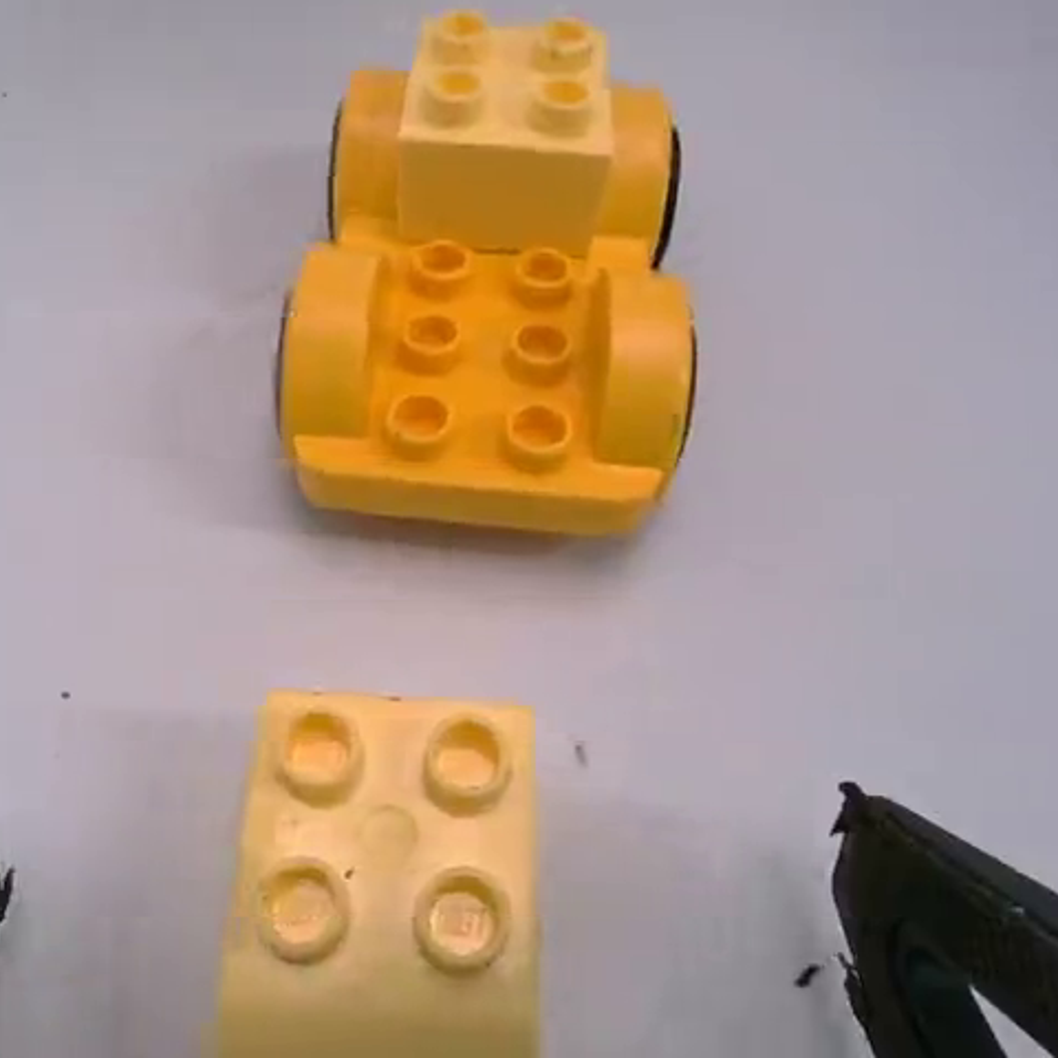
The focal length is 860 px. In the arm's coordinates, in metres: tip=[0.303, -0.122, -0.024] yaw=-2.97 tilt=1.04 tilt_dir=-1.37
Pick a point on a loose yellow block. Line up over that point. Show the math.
Loose yellow block: at (384, 995)
Spot straight below the gripper: (417, 849)
Gap right in the image ≈ -0.004 m
Gap up in the image ≈ -0.015 m
Image right, in the arm's axes = (cos(yaw), sin(yaw)) = (cos(-2.97), sin(-2.97)) = (-0.985, -0.171)
Image up, in the arm's axes = (-sin(yaw), cos(yaw)) = (0.171, -0.985)
Move = gap right × image right + gap up × image up = -0.004 × (-0.985, -0.171) + (-0.015) × (0.171, -0.985) = (0.001, 0.015) m
Target = tip + move = (0.303, -0.122) + (0.001, 0.015) = (0.304, -0.107) m
Length of the move = √(0.001² + 0.015²) = 0.015 m
Lined up before the move (within 0.02 m)? 0.015 < 0.02, so yes
